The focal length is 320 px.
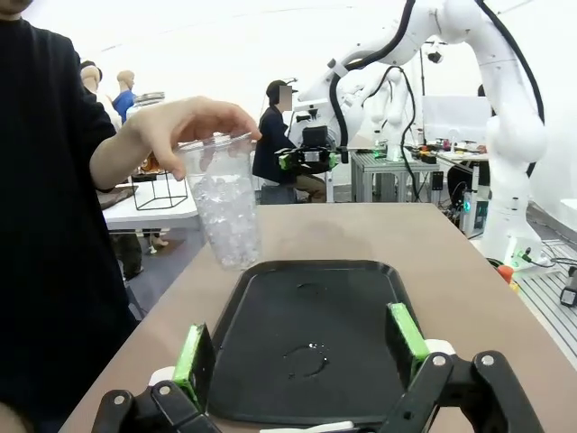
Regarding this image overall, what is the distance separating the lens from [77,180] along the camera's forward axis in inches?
16.82

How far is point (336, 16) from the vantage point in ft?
10.89

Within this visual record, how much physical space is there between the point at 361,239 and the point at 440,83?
372.5 cm

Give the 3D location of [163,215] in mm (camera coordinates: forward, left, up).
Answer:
(918, 399, 58)

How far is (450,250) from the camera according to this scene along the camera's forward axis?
2.076ft

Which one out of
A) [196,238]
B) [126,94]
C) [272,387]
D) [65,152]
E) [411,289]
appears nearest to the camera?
[272,387]

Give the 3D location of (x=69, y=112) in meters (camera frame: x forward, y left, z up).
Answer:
(0.407, 0.365, 0.197)

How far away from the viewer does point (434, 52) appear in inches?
95.71

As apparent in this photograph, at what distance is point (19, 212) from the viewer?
0.31 m

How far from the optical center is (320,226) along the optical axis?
31.24 inches

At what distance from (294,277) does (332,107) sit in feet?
1.38

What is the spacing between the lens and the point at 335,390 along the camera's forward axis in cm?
32.5

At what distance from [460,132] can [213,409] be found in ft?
8.40

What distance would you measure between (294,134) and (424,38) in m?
0.40

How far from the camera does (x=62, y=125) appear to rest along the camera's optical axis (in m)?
0.39

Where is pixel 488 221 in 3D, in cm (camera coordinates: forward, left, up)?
(78.4, -52.3, 3.6)

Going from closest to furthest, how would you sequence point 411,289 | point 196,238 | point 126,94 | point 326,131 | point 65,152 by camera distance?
1. point 65,152
2. point 411,289
3. point 326,131
4. point 126,94
5. point 196,238

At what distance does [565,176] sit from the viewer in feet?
8.10

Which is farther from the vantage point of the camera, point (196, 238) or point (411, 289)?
point (196, 238)

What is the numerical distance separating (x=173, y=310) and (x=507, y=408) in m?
0.48

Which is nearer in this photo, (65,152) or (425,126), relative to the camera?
(65,152)

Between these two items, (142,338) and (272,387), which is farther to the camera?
(142,338)

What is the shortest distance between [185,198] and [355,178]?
2.19 metres
